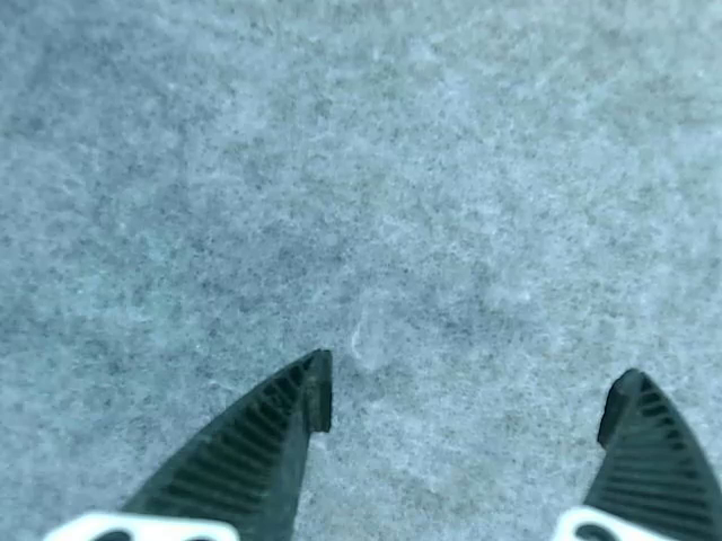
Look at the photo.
the point at (x=33, y=207) camera depth - 134 mm
range to the point at (x=345, y=442) - 136 mm
camera range to the point at (x=530, y=38) - 145 mm
the point at (x=279, y=126) depth (from camera) - 138 mm
